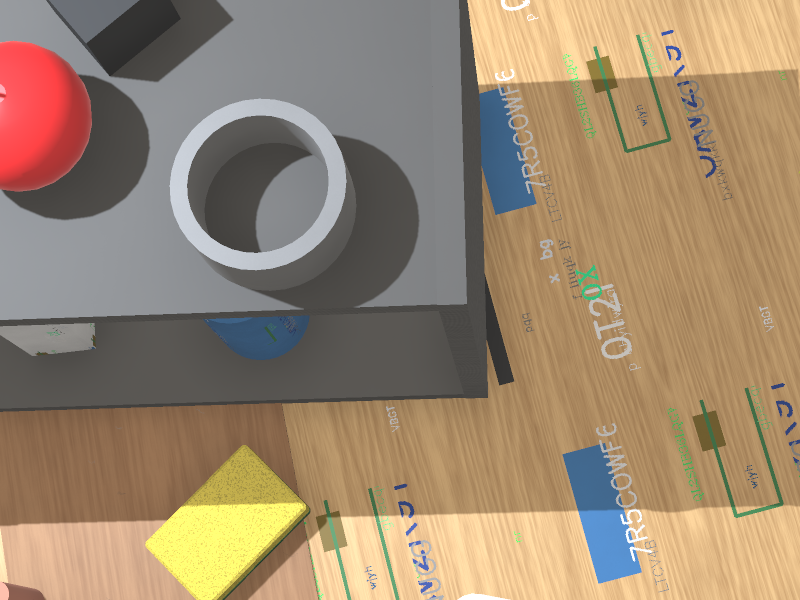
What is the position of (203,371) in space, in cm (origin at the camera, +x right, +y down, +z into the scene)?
(-14.1, 5.1, 126.6)

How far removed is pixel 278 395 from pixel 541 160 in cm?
25.9

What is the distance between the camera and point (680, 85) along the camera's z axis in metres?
1.299

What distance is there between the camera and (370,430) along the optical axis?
126.3cm

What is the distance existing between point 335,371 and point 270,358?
4.7 centimetres

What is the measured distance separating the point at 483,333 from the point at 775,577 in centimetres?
26.3

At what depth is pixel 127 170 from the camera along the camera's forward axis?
99.5cm

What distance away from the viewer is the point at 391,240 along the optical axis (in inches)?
38.31

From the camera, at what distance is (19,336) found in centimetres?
121.4

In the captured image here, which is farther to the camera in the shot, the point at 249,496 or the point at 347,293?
the point at 249,496

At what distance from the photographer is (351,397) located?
125.2 centimetres

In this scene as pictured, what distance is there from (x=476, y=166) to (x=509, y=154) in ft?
0.376

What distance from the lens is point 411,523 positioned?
4.086 feet

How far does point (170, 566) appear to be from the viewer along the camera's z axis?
1.225 m

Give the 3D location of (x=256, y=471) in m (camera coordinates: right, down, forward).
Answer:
(-0.100, 0.120, 1.235)

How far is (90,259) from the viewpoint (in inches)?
38.81

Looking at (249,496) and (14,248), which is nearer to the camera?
(14,248)

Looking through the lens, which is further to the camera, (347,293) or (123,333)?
(123,333)

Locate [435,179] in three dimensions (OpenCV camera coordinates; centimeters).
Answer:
(2.0, -6.7, 97.8)

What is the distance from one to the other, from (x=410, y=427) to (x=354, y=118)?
0.334 metres

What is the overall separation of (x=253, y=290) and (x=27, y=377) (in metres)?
0.362
